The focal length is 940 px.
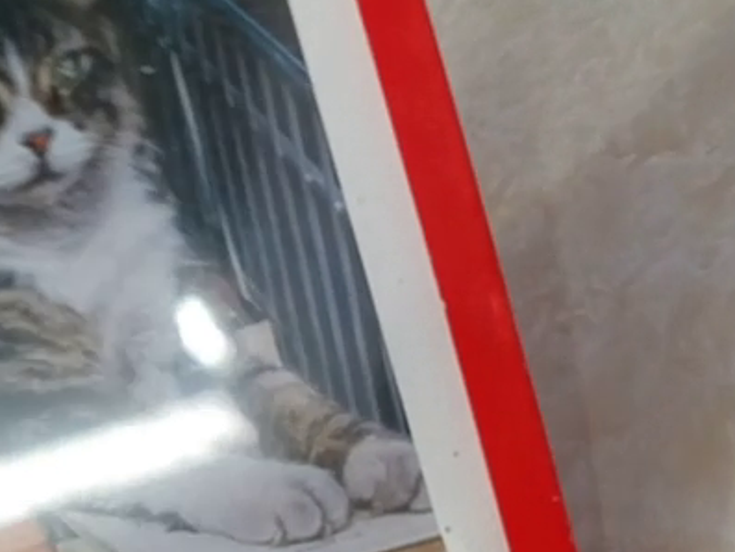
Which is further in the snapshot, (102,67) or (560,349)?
(560,349)

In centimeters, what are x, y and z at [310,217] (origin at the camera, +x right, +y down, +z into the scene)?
(-1.6, -1.6, 26.2)

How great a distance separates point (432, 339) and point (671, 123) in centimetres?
21.0

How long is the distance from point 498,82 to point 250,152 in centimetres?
30.5

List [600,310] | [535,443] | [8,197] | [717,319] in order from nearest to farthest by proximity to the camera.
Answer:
[535,443] < [8,197] < [717,319] < [600,310]

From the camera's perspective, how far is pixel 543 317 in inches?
16.95

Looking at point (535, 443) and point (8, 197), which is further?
point (8, 197)

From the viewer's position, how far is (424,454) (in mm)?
261

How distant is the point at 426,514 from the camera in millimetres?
264

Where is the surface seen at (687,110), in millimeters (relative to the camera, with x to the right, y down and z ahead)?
(141, -74, 402)

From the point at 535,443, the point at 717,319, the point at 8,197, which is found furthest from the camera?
the point at 717,319

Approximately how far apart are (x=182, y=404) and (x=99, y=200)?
0.217 feet

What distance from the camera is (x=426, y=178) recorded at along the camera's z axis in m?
0.249

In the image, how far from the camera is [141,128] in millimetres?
272

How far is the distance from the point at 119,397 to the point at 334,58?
12.2 centimetres

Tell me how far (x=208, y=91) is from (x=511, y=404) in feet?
0.400

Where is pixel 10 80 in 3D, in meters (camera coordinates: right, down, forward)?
(-0.110, -0.061, 0.280)

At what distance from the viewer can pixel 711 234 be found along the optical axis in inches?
14.33

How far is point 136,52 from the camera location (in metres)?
0.269

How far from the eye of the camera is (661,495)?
1.103 feet

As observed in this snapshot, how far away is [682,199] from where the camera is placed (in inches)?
15.14

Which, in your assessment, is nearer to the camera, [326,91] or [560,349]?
[326,91]

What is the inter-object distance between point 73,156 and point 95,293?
0.137ft
